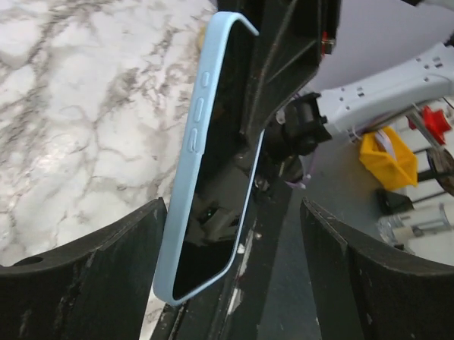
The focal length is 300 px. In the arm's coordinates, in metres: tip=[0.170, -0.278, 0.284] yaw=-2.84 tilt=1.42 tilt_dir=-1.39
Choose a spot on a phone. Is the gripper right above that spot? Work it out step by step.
Phone: at (203, 250)
Where the gripper would land: (214, 216)
Gap right in the picture ≈ 0.000 m
Gap up in the picture ≈ -0.016 m
Picture right, in the arm's axes = (cos(yaw), sin(yaw)) = (cos(-2.84), sin(-2.84)) = (-0.955, -0.297)
Picture up, in the arm's axes = (-sin(yaw), cos(yaw)) = (0.297, -0.955)
Move = gap right × picture right + gap up × picture up = 0.000 × (-0.955, -0.297) + (-0.016) × (0.297, -0.955) = (-0.005, 0.015) m
Target = tip + move = (0.170, -0.278) + (-0.005, 0.015) = (0.165, -0.263) m
Distance to move = √((-0.005)² + 0.015²) = 0.016 m
Lined up (within 0.02 m)? 0.016 < 0.02, so yes
